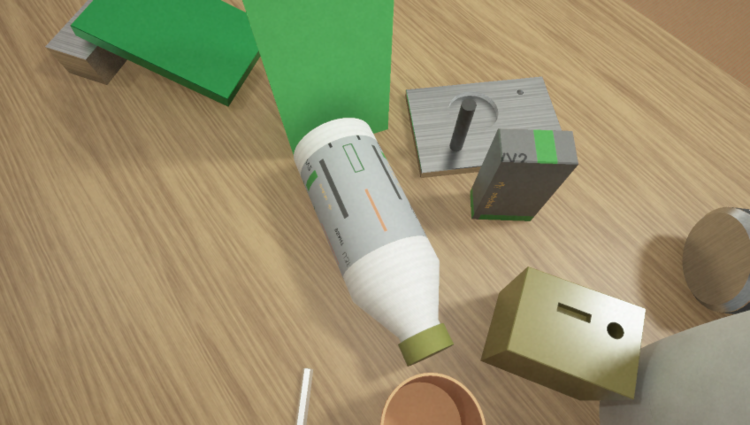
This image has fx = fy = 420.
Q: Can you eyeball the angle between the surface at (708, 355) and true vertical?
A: 1 degree
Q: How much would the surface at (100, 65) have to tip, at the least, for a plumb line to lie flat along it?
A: 0 degrees
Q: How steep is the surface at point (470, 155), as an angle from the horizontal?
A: 0 degrees
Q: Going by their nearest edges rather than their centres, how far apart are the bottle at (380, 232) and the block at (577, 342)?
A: 23 mm
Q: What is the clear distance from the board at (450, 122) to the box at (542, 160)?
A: 17 mm
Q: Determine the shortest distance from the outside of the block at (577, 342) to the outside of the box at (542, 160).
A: 54 mm
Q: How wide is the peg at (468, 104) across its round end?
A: 10 mm
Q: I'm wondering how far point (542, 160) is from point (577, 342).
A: 99 mm
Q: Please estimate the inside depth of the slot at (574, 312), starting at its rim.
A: 7 mm
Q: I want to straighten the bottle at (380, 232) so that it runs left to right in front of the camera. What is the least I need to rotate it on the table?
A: 66 degrees
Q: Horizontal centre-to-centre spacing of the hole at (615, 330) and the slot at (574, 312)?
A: 22 mm
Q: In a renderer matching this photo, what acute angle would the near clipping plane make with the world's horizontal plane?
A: 24 degrees
